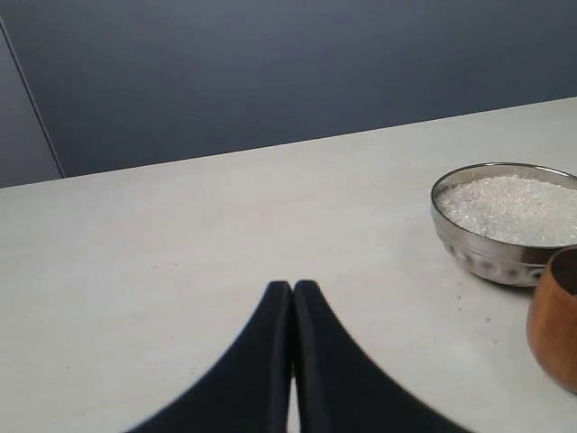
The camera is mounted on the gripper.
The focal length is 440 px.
In the direction the fingers point, how far is the bowl located at <499, 262> ahead of the jaws?
A) 19.8 cm
B) 4.9 cm
C) 9.9 cm
D) 2.5 cm
A

Does the end effector need a leftward or rightward shift to align with the bowl located at <499, 262>?
A) left
B) right
B

Q: fingertip offset to the brown wooden cup in gripper frame?
A) right 15.9 cm, down 9.3 cm, forward 12.7 cm
B) left 15.9 cm, up 9.3 cm, forward 12.7 cm
C) left 15.9 cm, down 9.3 cm, forward 12.7 cm
D) right 15.9 cm, up 9.3 cm, forward 12.7 cm
A

